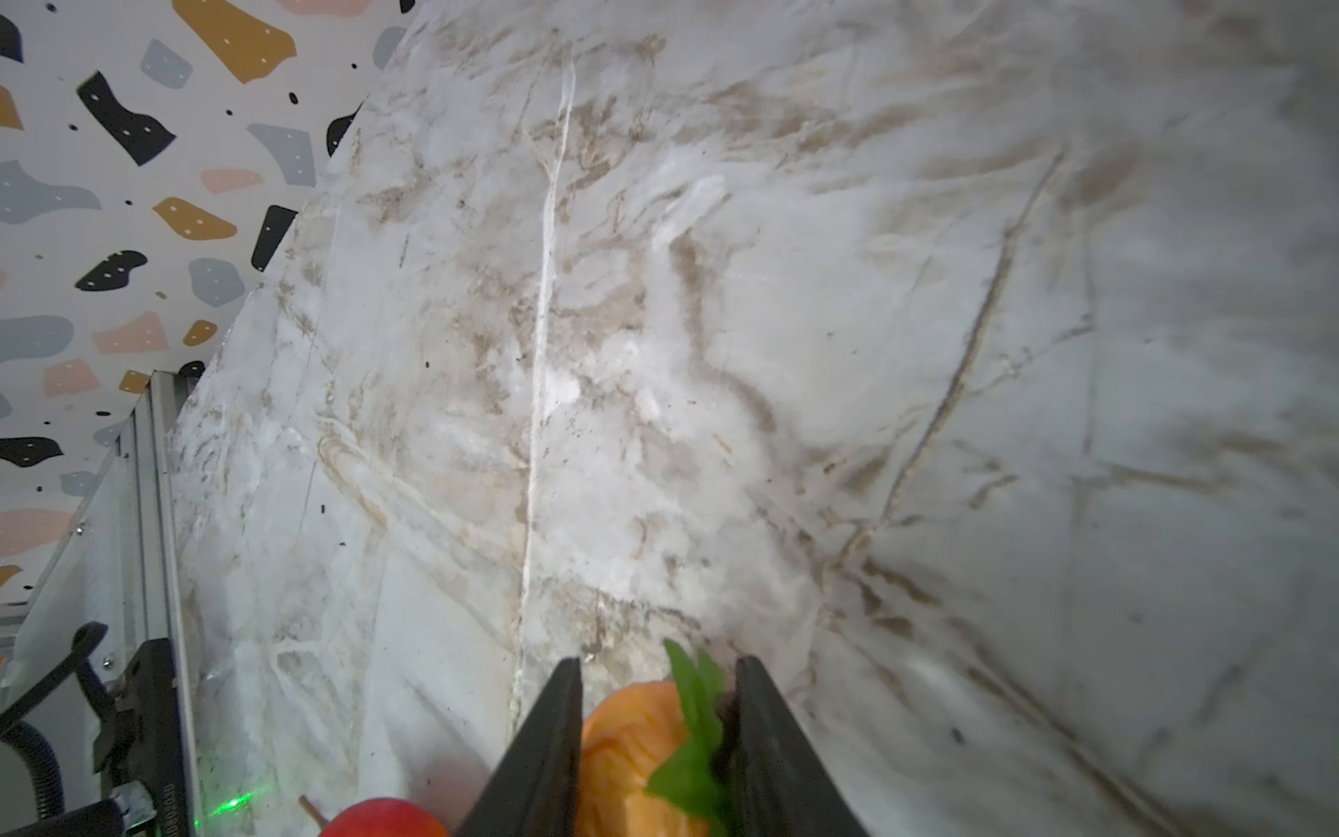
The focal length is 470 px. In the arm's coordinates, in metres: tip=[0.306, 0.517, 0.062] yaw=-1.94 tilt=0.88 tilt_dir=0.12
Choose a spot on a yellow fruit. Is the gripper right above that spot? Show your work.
Yellow fruit: at (634, 730)
Going straight down, the gripper lands at: (654, 680)
Offset right in the picture ~ -0.002 m
Offset up in the picture ~ -0.007 m
Picture right, in the arm's axes = (cos(yaw), sin(yaw)) = (cos(-1.94), sin(-1.94)) = (-0.361, -0.933)
Picture up, in the arm's axes = (-sin(yaw), cos(yaw)) = (0.933, -0.361)
Move = offset right * picture right + offset up * picture up = -0.002 * (-0.361, -0.933) + (-0.007) * (0.933, -0.361) = (-0.006, 0.004) m
New position = tip + move = (0.306, 0.517) + (-0.006, 0.004) = (0.300, 0.521) m
Distance to move = sqrt((-0.006)**2 + 0.004**2) = 0.007 m
Lined up (within 0.02 m)? 0.007 < 0.02, so yes
